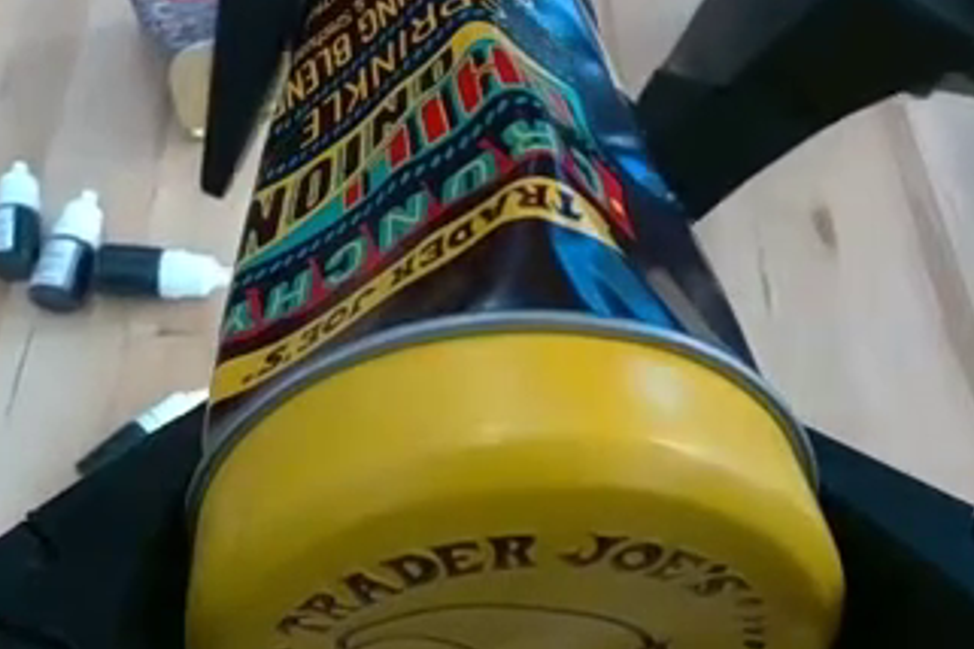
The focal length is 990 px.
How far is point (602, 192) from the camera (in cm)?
8.4
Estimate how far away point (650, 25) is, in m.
0.438
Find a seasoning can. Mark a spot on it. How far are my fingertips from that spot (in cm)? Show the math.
Where the fingertips would meet: pixel (494, 447), depth ≈ 10.9 cm
Seasoning can: pixel (514, 583), depth ≈ 6.6 cm
Ahead = object depth − fingertip depth = 6.6 − 10.9 = -4.3 cm
Right of the fingertips ≈ -0.3 cm
Down from the fingertips ≈ 0.2 cm
Straight-line distance = √(ahead² + right² + down²) = √((-4.3)² + (-0.3)² + 0.2²) = 4.3 cm
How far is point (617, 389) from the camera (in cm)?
6.5
